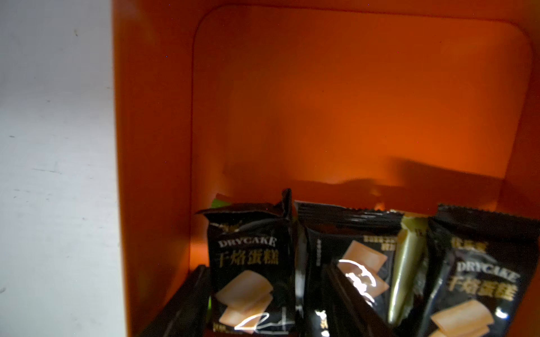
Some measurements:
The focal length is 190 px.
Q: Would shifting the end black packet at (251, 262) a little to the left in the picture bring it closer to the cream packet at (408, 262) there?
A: no
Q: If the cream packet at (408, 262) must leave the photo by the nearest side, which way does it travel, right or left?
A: right
